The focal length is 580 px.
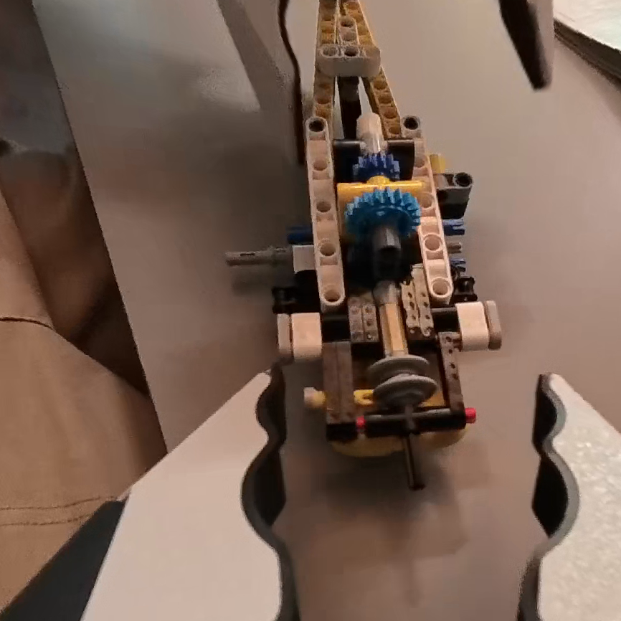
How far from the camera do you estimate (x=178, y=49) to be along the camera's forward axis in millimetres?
333

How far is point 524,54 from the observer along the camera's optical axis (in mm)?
201

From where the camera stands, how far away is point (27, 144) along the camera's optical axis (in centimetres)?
85.2

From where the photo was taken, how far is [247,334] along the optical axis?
0.705 feet

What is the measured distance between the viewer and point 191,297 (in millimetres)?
228

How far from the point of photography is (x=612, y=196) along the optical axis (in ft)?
0.825

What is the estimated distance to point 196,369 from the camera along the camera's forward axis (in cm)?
20.7

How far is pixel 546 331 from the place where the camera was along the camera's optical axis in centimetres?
20.7

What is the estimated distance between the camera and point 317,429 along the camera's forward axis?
18.8 cm

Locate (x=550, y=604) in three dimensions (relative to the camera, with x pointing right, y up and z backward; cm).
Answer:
(3.0, -3.7, -6.4)
